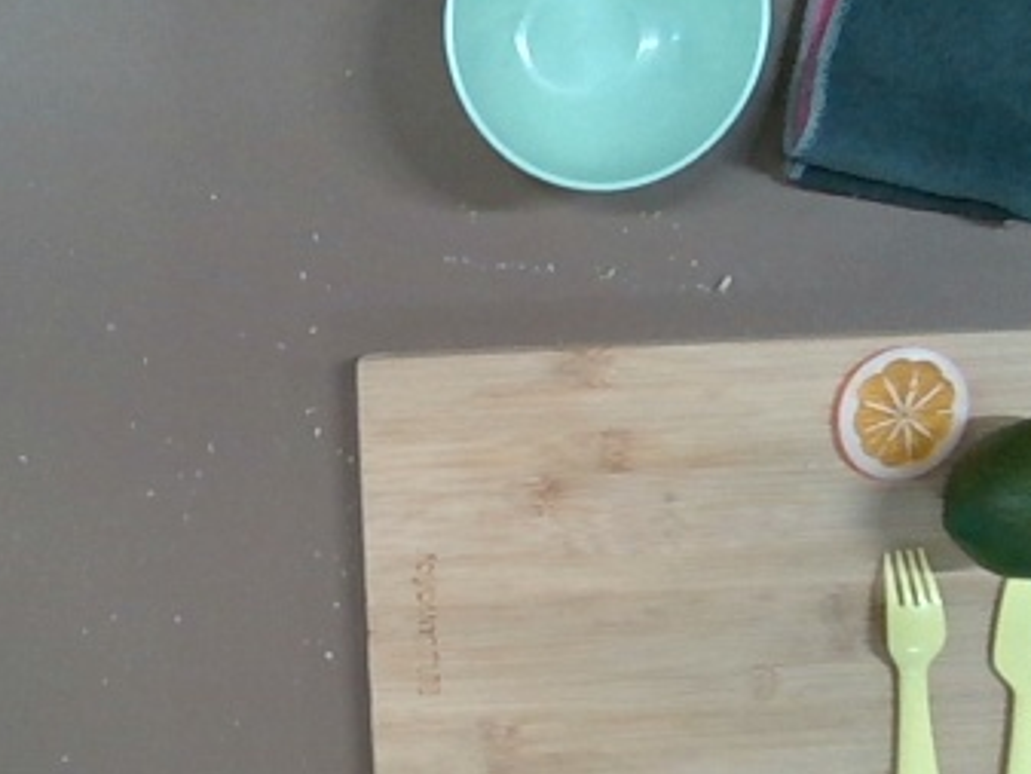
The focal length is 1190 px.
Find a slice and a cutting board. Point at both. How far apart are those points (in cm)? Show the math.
Slice: at (904, 402), depth ≈ 50.2 cm
Cutting board: at (625, 546), depth ≈ 52.0 cm
Difference in the image plane ≈ 13.1 cm
Depth difference = 52.0 − 50.2 = 1.8 cm
Straight-line distance = √(difference in the image plane² + depth difference²) = √(13.1² + 1.8²) = 13.2 cm
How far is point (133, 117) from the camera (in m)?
0.494
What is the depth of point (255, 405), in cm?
52.2
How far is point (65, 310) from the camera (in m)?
0.512
